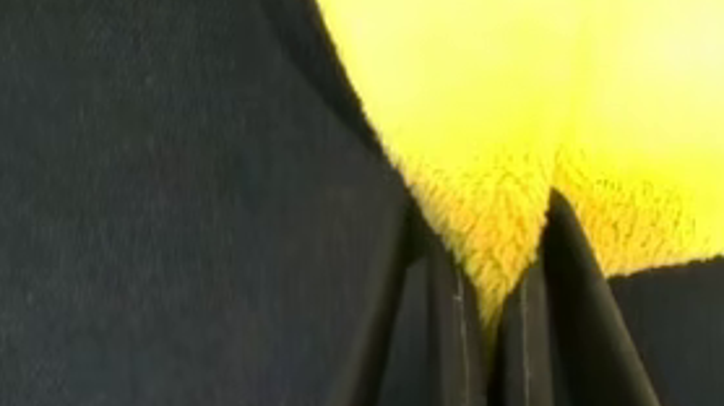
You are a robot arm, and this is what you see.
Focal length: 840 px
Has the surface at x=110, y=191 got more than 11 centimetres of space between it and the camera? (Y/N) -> Y
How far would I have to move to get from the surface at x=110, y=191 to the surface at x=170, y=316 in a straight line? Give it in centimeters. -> 3.5 centimetres
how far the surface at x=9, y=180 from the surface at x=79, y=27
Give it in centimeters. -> 4.1 centimetres
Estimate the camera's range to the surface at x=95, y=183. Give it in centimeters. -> 21.3 centimetres
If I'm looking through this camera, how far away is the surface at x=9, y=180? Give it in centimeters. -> 21.0 centimetres
